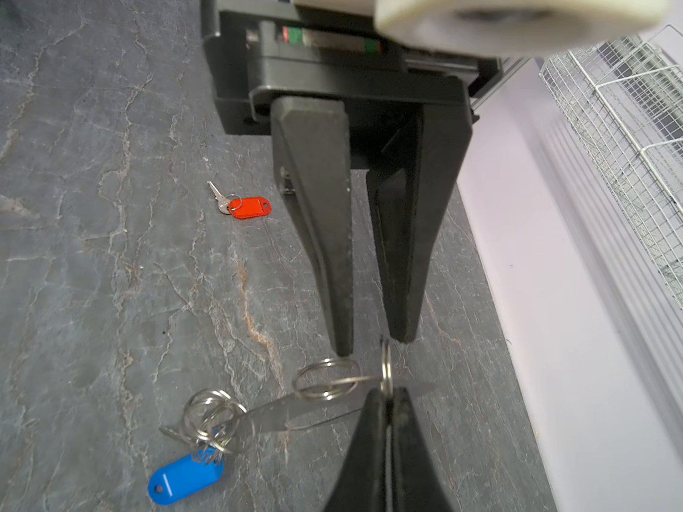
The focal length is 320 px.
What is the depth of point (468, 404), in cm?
43.4
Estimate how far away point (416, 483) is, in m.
0.060
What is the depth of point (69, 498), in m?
0.188
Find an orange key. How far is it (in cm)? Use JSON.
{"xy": [250, 208], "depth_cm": 35.7}
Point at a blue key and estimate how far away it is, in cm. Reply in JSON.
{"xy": [184, 480], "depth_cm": 21.3}
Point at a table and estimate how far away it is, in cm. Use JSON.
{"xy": [49, 247], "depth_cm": 23.5}
